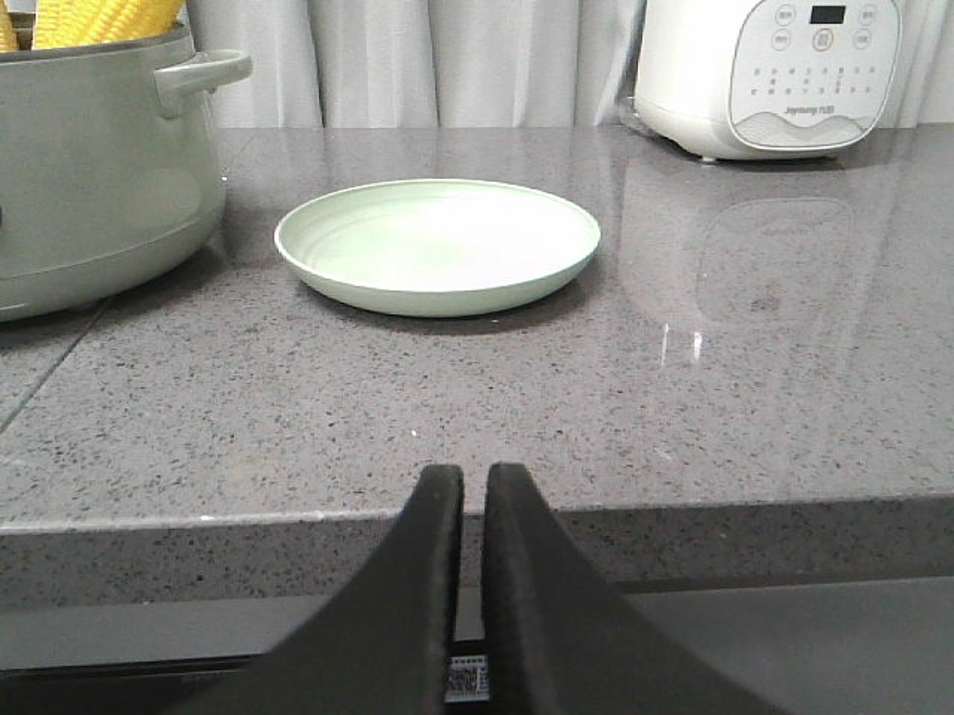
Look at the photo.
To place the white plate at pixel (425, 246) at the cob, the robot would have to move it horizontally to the left in the image.
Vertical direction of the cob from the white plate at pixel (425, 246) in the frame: up
